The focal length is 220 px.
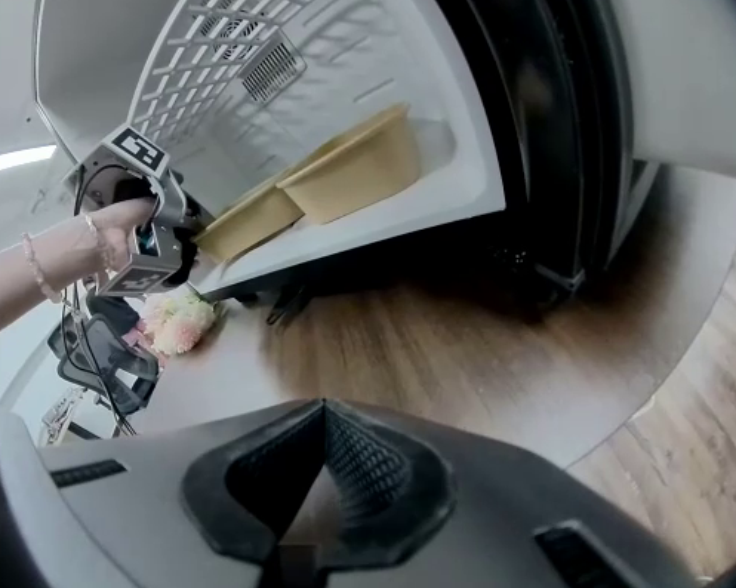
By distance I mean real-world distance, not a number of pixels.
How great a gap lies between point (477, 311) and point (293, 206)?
19.2cm

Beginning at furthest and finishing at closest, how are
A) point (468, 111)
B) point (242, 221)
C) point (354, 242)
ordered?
point (242, 221) → point (354, 242) → point (468, 111)

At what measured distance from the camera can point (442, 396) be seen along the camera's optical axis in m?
0.109

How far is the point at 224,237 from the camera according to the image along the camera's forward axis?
0.219 metres

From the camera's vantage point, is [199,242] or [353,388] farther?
[199,242]

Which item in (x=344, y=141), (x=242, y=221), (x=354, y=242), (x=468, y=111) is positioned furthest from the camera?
(x=344, y=141)

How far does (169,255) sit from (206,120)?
296 mm

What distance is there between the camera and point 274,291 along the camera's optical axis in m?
0.278

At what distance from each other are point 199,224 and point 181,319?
0.166m

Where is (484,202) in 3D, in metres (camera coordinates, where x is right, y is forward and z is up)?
(0.063, 0.110, 0.048)

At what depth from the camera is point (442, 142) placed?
177mm

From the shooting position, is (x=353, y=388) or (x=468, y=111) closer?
(x=468, y=111)

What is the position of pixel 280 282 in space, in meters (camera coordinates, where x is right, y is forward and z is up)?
(-0.085, 0.208, 0.012)

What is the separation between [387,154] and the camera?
0.433 feet

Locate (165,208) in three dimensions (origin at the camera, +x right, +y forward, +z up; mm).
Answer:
(-181, 145, 80)

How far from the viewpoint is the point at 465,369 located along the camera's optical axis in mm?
113

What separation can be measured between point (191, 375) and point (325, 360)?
221mm

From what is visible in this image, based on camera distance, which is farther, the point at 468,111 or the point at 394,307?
the point at 394,307

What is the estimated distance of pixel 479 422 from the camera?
0.093m

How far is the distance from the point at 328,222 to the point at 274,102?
253 mm

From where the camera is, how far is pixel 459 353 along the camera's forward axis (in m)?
0.121

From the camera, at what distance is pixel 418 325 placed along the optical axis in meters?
0.147

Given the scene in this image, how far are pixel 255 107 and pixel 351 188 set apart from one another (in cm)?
28.4
